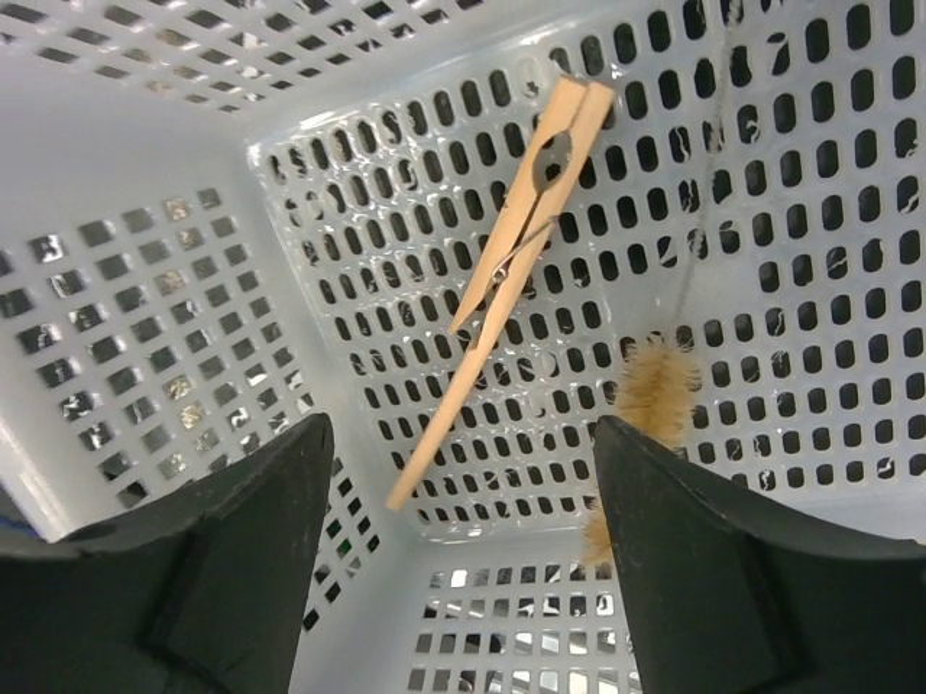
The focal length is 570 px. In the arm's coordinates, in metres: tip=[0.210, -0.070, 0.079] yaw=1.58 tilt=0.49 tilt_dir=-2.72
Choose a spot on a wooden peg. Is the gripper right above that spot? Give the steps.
Wooden peg: at (507, 275)
Going straight down, the gripper lands at: (498, 342)
Gap right in the picture: about 0.003 m
Gap up in the picture: about 0.026 m
Picture right, in the arm's axes = (cos(yaw), sin(yaw)) = (cos(1.58), sin(1.58)) = (-0.009, 1.000)
Picture up, in the arm's axes = (-sin(yaw), cos(yaw)) = (-1.000, -0.009)
Move = gap right * picture right + gap up * picture up = 0.003 * (-0.009, 1.000) + 0.026 * (-1.000, -0.009) = (-0.026, 0.003) m
New position = tip + move = (0.210, -0.070) + (-0.026, 0.003) = (0.184, -0.067) m
Distance to move = sqrt((-0.026)^2 + 0.003^2) = 0.026 m
Lined up (within 0.02 m)? 0.026 >= 0.02, so no
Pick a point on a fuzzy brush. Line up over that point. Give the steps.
Fuzzy brush: at (651, 382)
Going straight down, the gripper lands at: (498, 342)
Gap right in the picture: about 0.054 m
Gap up in the picture: about -0.012 m
Picture right, in the arm's axes = (cos(yaw), sin(yaw)) = (cos(1.58), sin(1.58)) = (-0.009, 1.000)
Picture up, in the arm's axes = (-sin(yaw), cos(yaw)) = (-1.000, -0.009)
Move = gap right * picture right + gap up * picture up = 0.054 * (-0.009, 1.000) + (-0.012) * (-1.000, -0.009) = (0.012, 0.054) m
New position = tip + move = (0.210, -0.070) + (0.012, 0.054) = (0.222, -0.016) m
Distance to move = sqrt(0.012^2 + 0.054^2) = 0.055 m
Lined up to begin with (within 0.02 m)? 0.055 >= 0.02, so no
